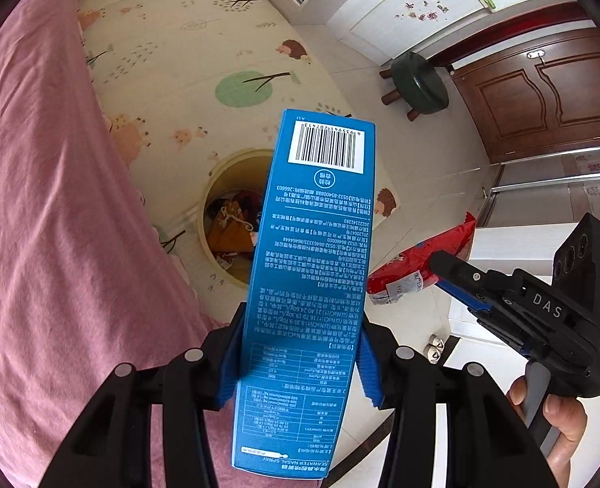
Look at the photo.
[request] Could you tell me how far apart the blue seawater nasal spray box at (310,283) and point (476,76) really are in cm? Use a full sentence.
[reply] The 3D distance between the blue seawater nasal spray box at (310,283) and point (476,76) comes to 237.4 cm.
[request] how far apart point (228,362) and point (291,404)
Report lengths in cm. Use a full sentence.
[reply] Taking depth into account, point (228,362) and point (291,404) are 3.4 cm apart.
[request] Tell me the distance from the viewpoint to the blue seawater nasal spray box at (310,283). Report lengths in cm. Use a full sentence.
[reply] The blue seawater nasal spray box at (310,283) has a depth from the camera of 9.6 cm.
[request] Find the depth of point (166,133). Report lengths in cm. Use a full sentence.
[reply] Measured from the camera, point (166,133) is 59.6 cm away.
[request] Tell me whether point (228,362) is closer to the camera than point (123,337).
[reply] yep
